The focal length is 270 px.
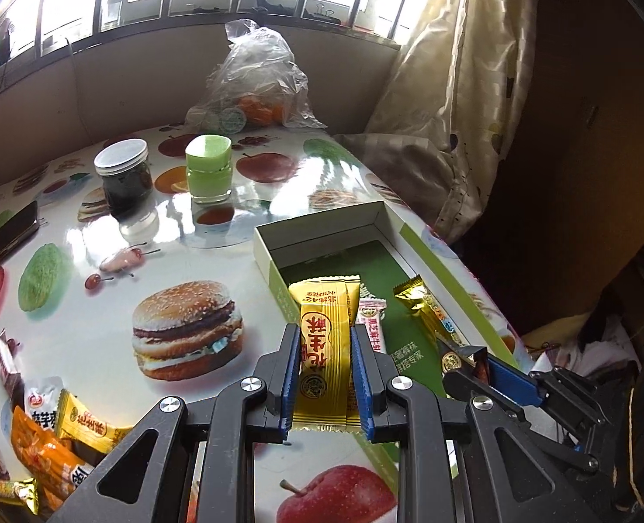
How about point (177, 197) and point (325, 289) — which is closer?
point (325, 289)

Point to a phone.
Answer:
(6, 238)

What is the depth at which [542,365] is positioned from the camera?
20.5 cm

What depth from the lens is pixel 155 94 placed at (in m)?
0.37

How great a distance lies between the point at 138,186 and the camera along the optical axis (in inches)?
9.99

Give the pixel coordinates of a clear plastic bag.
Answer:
[255,89]

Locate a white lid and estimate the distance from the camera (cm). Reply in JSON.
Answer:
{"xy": [121, 154], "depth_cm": 22.4}

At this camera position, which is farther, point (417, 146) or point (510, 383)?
point (417, 146)

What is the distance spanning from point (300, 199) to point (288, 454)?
26.5 cm

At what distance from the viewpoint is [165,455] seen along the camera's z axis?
0.04m

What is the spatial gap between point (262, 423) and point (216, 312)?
151mm

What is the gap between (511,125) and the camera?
18.33 inches

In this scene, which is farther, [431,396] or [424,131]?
[424,131]

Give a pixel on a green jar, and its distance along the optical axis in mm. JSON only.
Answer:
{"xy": [208, 168], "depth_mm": 249}

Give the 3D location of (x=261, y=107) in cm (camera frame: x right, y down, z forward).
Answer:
(-10.3, -26.6, 40.1)

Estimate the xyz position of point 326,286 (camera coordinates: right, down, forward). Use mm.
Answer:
(2, 13, 137)

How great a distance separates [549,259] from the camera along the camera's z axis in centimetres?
63.4

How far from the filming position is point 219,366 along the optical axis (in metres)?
0.17

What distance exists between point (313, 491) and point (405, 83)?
31.01 inches

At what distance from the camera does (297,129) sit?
45.3 cm

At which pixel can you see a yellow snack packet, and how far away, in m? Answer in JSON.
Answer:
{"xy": [325, 342], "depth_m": 0.113}

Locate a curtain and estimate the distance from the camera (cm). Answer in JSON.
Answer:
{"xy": [456, 102], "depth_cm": 47.4}

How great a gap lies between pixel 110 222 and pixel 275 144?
0.28 meters
